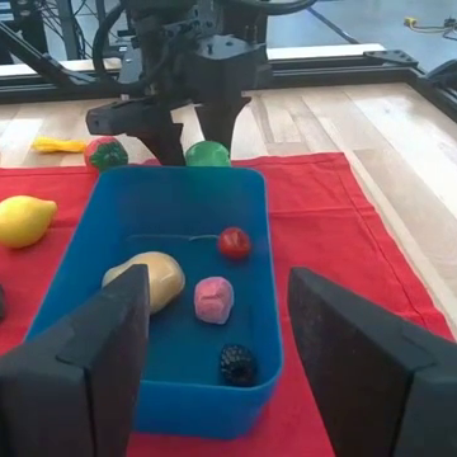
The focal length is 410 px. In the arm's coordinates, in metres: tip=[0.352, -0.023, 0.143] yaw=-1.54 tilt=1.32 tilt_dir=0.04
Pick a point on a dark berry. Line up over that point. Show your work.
Dark berry: at (238, 363)
Spot straight below the gripper: below the picture
Error right in the picture ≈ 0.018 m
Error up in the picture ≈ 0.074 m
Picture right, in the arm's axes = (cos(yaw), sin(yaw)) = (cos(-1.54), sin(-1.54)) = (0.031, -1.000)
Picture up, in the arm's axes = (-sin(yaw), cos(yaw)) = (1.000, 0.031)
Move = error right * picture right + error up * picture up = 0.018 * (0.031, -1.000) + 0.074 * (1.000, 0.031) = (0.075, -0.016) m
New position = tip + move = (0.352, -0.023) + (0.075, -0.016) = (0.427, -0.039) m
Length of the move = sqrt(0.075^2 + (-0.016)^2) = 0.077 m
Lined up before moving (within 0.02 m)? 0.077 >= 0.02, so no
